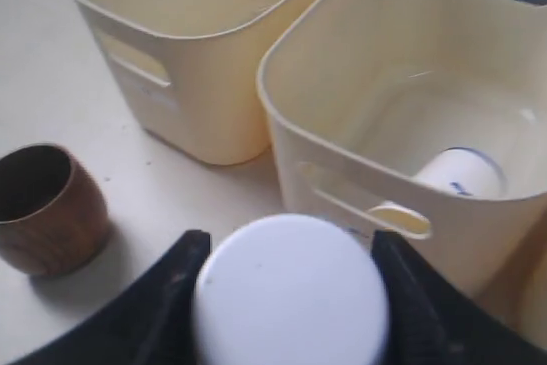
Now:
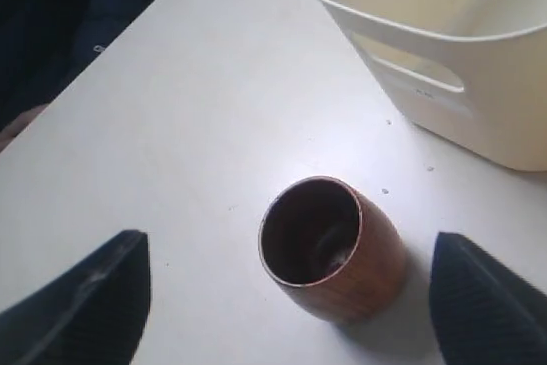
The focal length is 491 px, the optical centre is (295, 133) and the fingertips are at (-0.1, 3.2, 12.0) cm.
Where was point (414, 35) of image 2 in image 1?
[136, 31]
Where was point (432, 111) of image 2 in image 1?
[153, 110]
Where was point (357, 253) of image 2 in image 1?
[62, 197]
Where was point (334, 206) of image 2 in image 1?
[52, 172]
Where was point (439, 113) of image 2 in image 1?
[158, 112]
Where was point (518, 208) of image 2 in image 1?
[205, 191]
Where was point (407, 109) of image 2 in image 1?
[138, 113]
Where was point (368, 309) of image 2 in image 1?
[64, 254]
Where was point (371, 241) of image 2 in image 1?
[78, 191]
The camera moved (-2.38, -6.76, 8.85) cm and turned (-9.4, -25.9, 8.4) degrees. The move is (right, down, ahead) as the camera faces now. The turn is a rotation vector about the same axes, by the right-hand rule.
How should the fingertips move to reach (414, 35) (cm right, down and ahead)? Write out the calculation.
Match in image 1: (136, 31)
Lens distortion: small
With the camera's turn undone = (136, 31) rotated by (9.4, 25.9, -8.4) degrees = (342, -42)
Shift in y = -42 − 35 = -77 px
Pixels from centre = -42 − 133 = -175 px
Depth = (focal length × move down − pixels from centre × move ahead) ÷ shift = (491 × (-6.76) − (-175) × 8.85) ÷ (-77) = (-3319.16 − (-1548.75)) ÷ (-77) = -1770.41 ÷ (-77) = 23.0 cm
Right of the camera = (x − centre x) × depth ÷ focal length = (414 − 295) × 23.0 ÷ 491 = 5.6 cm
Down from the camera = (y − centre y) × depth ÷ focal length = (35 − 133) × 23.0 ÷ 491 = -4.6 cm
Offset = (right, down, depth) − fingertips = (5.6, -4.6, 23.0) − (-0.1, 3.2, 12.0) = (5.7, -7.8, 11.0) cm
Would the fingertips close on that exact spot? no
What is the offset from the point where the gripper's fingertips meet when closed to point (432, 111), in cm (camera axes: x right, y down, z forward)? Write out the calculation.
Match in image 1: (153, 110)
Lens distortion: small
With the camera's turn undone = (153, 110) rotated by (9.4, 25.9, -8.4) degrees = (371, 33)
Shift in y = 33 − 111 = -78 px
Pixels from centre = 33 − 133 = -100 px
Depth = (focal length × move down − pixels from centre × move ahead) ÷ shift = (491 × (-6.76) − (-100) × 8.85) ÷ (-78) = (-3319.16 − (-885)) ÷ (-78) = -2434.16 ÷ (-78) = 31.2 cm
Right of the camera = (x − centre x) × depth ÷ focal length = (432 − 295) × 31.2 ÷ 491 = 8.7 cm
Down from the camera = (y − centre y) × depth ÷ focal length = (111 − 133) × 31.2 ÷ 491 = -1.4 cm
Offset = (right, down, depth) − fingertips = (8.7, -1.4, 31.2) − (-0.1, 3.2, 12.0) = (8.8, -4.6, 19.2) cm
Would the fingertips close on that exact spot? no
